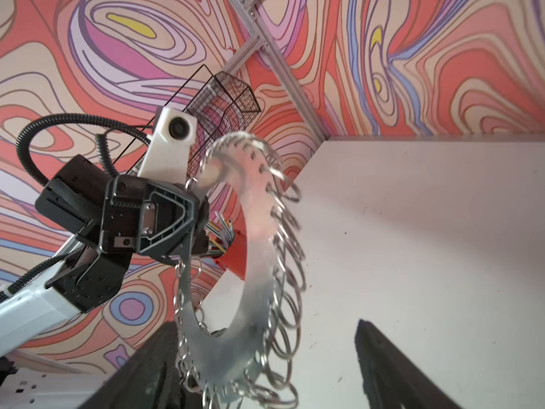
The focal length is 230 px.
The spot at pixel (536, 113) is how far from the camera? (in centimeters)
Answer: About 41.0 centimeters.
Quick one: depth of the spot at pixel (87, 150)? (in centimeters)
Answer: About 52.5 centimeters.
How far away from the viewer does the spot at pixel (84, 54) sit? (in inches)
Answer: About 19.2 inches.
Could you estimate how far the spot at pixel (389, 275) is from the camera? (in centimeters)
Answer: About 42.0 centimeters.
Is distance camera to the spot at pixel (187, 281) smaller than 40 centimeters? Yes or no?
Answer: Yes.
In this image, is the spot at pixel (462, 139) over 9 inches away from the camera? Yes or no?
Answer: Yes.
